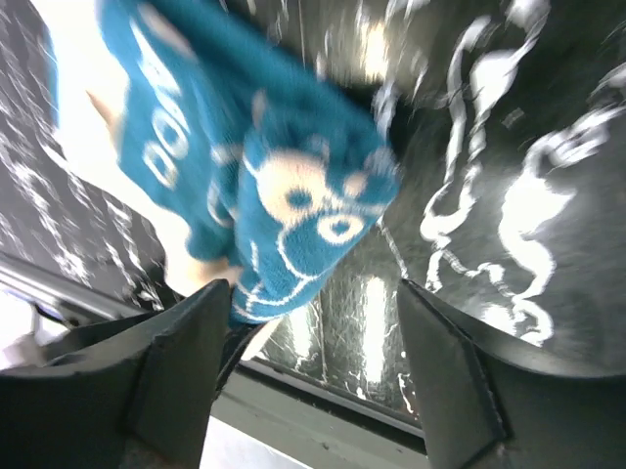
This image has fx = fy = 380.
Prompt: What's the z-distance of the point at (475, 325) from the camera in m?
Response: roughly 0.096 m

Prompt: For my depth test, please say which of the point at (138, 163) and the point at (335, 38) is the farther object.
Response: the point at (138, 163)

Prompt: Measure the straight-line distance from the point at (138, 163) to the point at (335, 38). [m]
Response: roughly 0.147 m

Prompt: What is the depth value of the point at (561, 146) in m?
Response: roughly 0.157 m

Prompt: Which of the point at (411, 352) and the point at (342, 184) is at the front, depth-wise?
Response: the point at (411, 352)

Prompt: Say whether the point at (239, 384) is located less than 1 m from the camera that shot this. True or false?
Response: true

